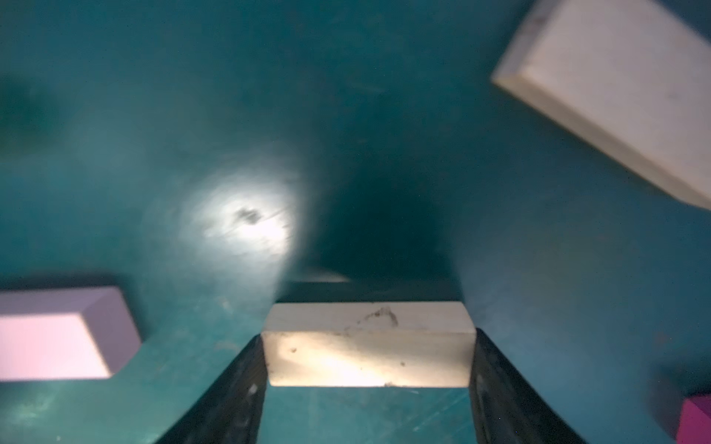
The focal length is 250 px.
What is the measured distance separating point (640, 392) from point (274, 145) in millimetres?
178

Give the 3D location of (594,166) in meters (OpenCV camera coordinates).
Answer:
(0.074, -0.011, 0.079)

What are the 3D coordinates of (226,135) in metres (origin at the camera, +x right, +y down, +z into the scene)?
(-0.043, -0.021, 0.080)

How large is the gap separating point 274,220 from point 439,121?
0.208 feet

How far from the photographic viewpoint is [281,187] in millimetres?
85

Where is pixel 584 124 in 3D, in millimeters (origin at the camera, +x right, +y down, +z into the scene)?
(60, -20, 66)

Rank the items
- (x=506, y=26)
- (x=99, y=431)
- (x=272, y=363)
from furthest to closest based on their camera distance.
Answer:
(x=99, y=431) → (x=272, y=363) → (x=506, y=26)

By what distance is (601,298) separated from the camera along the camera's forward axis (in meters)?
0.094

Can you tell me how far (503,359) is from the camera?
0.077 metres

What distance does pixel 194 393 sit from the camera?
0.388 feet

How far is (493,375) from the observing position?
0.073 meters

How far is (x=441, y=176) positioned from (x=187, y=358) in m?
0.130

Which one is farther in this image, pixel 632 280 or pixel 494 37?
pixel 632 280

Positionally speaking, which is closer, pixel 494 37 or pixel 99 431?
pixel 494 37

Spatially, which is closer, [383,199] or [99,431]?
[383,199]

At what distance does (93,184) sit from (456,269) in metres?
0.132

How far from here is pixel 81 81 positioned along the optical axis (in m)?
0.077

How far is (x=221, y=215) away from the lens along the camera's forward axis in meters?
0.089

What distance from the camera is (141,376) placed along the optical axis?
0.381 ft

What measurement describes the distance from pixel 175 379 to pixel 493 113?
16.6 cm

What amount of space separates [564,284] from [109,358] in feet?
0.575

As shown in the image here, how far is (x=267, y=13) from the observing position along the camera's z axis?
0.069 m

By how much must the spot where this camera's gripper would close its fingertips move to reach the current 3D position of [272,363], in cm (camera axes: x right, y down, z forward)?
(-3.0, 0.2, -0.6)

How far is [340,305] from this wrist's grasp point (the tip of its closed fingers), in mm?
16

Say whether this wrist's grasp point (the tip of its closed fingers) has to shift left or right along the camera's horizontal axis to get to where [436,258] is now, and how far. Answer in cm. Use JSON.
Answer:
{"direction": "right", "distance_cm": 3.0}

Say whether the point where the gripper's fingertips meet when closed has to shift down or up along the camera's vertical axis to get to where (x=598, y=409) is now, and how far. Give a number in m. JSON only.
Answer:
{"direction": "down", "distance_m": 0.036}

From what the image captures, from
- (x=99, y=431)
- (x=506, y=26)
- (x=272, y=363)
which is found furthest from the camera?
(x=99, y=431)
